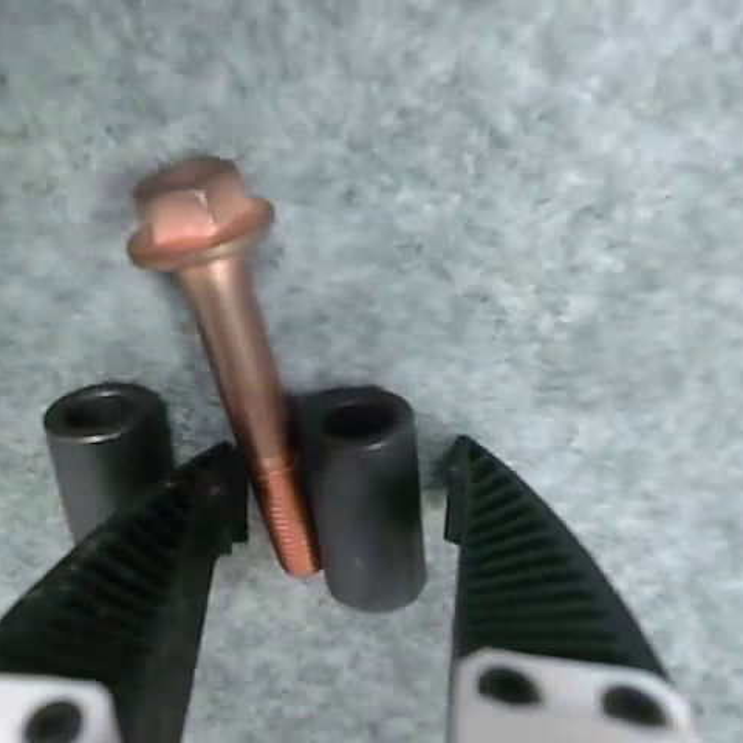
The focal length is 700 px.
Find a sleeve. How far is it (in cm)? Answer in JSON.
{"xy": [364, 496], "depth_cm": 11.2}
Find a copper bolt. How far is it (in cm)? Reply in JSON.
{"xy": [240, 342], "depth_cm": 10.8}
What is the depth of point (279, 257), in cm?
11.3
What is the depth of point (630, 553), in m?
0.145
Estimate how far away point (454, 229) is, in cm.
11.2
